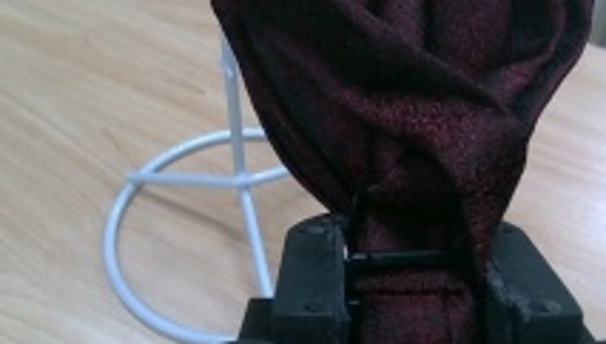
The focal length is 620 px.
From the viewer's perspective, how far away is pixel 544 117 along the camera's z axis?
0.355m

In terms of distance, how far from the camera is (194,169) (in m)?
0.337

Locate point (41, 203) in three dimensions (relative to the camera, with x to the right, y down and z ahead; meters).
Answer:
(-0.133, 0.017, 0.326)

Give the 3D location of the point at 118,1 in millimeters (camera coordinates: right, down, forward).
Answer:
(-131, -121, 470)

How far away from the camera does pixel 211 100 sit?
381 millimetres

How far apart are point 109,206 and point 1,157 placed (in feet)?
0.261

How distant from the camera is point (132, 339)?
0.264m

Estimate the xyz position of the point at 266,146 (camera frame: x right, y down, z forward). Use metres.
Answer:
(-0.020, -0.013, 0.348)

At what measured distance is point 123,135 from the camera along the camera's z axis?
0.362 m

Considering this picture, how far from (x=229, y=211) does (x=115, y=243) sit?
56mm

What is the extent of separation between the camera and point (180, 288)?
282 millimetres

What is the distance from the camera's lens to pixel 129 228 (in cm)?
31.0

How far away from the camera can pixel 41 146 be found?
36.0cm

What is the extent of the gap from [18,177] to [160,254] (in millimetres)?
101

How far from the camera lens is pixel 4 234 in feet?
1.027
